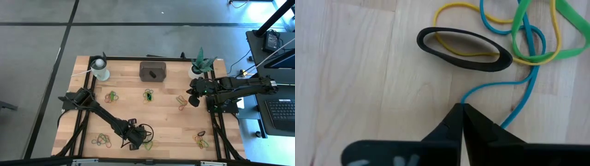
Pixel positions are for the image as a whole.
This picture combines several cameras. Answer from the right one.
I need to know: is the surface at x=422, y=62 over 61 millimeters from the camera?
yes

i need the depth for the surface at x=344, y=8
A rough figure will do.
96 millimeters from the camera.

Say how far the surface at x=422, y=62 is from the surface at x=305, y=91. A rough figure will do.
~79 millimeters

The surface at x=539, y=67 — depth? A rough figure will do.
Roughly 106 millimeters from the viewpoint.

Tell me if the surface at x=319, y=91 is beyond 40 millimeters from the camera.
yes

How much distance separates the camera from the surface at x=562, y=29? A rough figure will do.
It's about 105 millimeters away.

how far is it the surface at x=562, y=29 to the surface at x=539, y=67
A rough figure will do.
Estimated: 31 millimeters.

